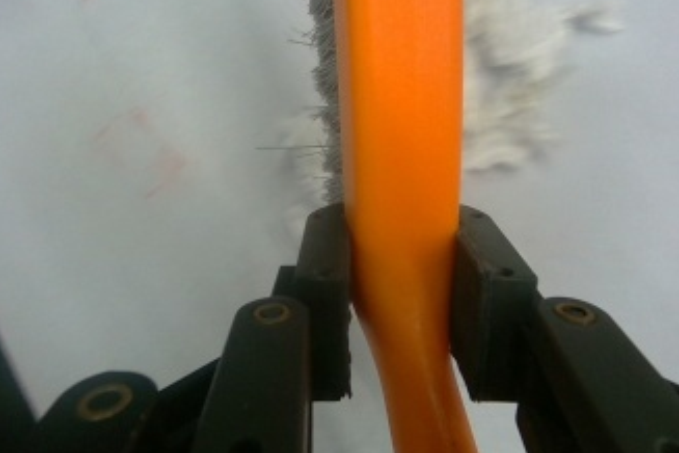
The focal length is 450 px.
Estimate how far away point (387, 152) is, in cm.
8.5
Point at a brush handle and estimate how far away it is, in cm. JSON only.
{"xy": [395, 3], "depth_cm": 8.0}
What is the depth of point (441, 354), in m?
0.092
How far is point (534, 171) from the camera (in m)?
0.213
